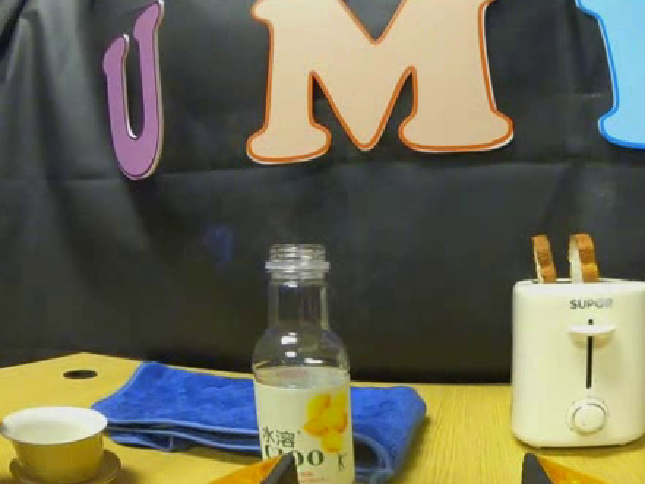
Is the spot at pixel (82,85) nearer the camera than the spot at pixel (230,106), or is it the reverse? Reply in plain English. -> Going with the spot at pixel (230,106).
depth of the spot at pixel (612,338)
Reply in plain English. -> About 31cm from the camera.
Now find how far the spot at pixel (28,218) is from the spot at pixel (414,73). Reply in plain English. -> Roughly 72cm in a straight line.
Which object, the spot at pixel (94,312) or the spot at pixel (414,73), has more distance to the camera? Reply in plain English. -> It's the spot at pixel (94,312).
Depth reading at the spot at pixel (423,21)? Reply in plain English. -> It's about 58cm away.
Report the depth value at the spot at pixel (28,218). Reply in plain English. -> It's about 74cm away.
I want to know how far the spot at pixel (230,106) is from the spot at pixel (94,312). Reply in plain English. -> 46cm or so.
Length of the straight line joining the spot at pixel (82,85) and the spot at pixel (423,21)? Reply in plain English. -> Looks like 65cm.
